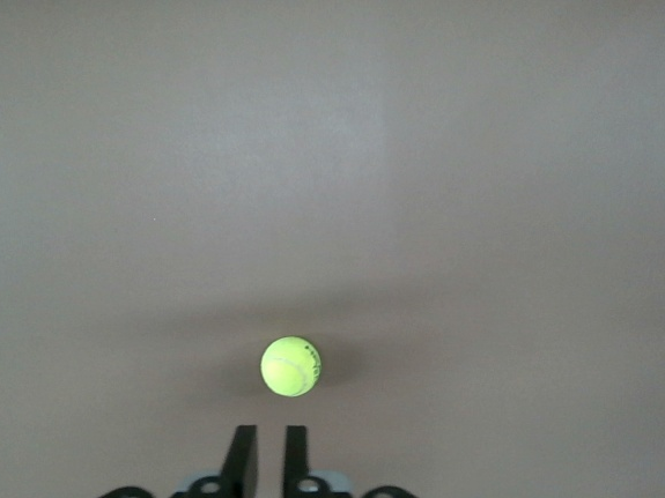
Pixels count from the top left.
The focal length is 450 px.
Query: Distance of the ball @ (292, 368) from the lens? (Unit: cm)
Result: The depth is 49 centimetres.
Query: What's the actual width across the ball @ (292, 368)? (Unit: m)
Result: I'd say 0.07 metres.
